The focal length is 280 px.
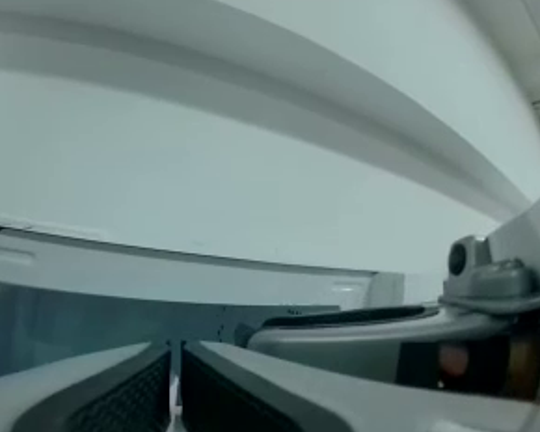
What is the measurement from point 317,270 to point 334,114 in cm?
67.7

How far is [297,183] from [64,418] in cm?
67.6

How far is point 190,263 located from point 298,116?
25.09 inches

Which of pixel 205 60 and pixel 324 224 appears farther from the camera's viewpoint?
pixel 324 224

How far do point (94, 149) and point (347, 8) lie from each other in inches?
29.54

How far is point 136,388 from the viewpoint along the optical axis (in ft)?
0.241

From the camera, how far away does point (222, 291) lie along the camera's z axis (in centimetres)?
19.2

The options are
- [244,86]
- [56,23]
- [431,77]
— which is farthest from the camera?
[431,77]

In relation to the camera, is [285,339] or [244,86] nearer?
[285,339]

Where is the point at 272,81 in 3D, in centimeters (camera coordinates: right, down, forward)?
(1.9, -34.7, 69.5)

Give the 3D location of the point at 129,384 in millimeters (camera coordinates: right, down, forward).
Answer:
(-39, 52, 70)

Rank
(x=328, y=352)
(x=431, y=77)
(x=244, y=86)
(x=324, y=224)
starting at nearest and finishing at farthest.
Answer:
(x=328, y=352) → (x=244, y=86) → (x=324, y=224) → (x=431, y=77)

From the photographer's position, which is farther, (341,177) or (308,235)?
(341,177)

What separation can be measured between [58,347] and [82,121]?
40.2 cm

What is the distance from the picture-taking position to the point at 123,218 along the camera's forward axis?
0.458m

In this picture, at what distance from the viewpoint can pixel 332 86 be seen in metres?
0.730

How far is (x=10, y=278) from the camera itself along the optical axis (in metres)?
0.113

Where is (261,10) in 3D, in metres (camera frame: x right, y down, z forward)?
(0.005, -0.413, 0.498)

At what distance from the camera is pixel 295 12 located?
21.84 inches

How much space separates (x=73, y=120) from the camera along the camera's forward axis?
418 mm

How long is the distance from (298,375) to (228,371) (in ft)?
0.070

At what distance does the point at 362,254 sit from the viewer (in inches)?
31.82

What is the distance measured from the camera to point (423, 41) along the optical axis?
0.938 metres
